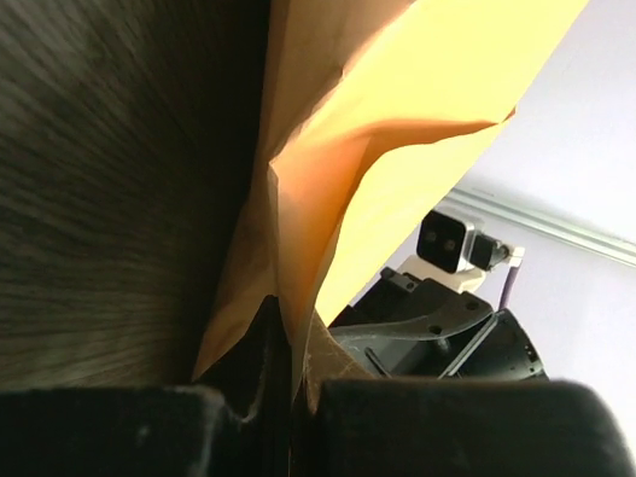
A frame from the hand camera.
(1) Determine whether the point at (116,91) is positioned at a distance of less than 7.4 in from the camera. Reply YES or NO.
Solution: YES.
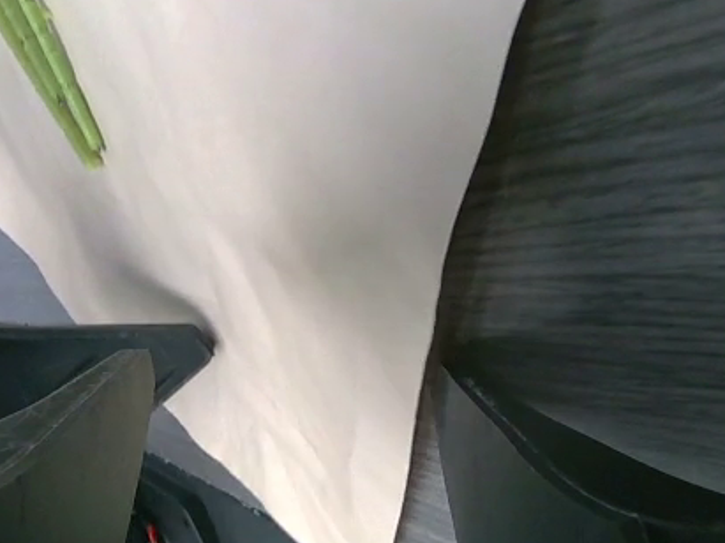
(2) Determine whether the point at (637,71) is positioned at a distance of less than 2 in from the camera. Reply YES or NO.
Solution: NO.
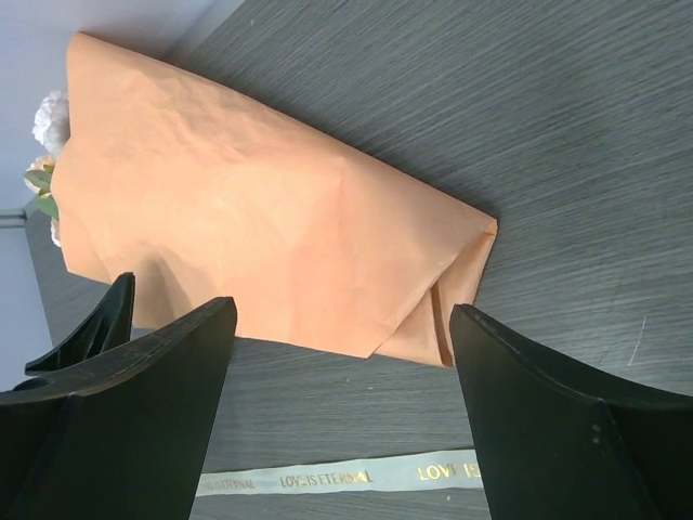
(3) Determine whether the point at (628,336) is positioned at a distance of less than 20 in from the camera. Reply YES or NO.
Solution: YES.
